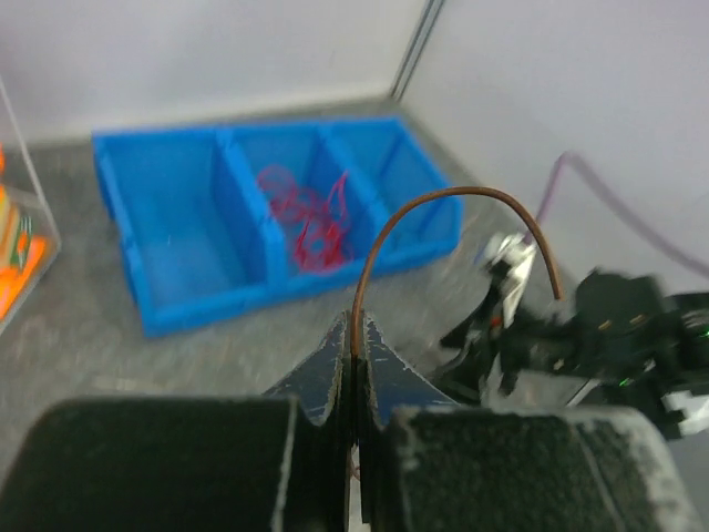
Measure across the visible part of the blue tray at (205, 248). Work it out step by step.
Real size ≈ 24.6 cm
Opposite edges: (258, 125), (301, 296)
Size in the image = √((301 - 258)² + (296 - 125)²) = 176 px
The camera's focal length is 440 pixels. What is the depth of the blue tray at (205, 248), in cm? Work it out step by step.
Depth = focal length · real size / size in the image = 440 · 24.6 / 176 = 61.5 cm
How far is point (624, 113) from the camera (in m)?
0.699
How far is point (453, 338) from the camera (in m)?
0.520
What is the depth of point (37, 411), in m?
0.418
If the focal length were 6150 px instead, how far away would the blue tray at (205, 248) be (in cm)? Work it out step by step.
Depth = focal length · real size / size in the image = 6150 · 24.6 / 176 = 859.6 cm
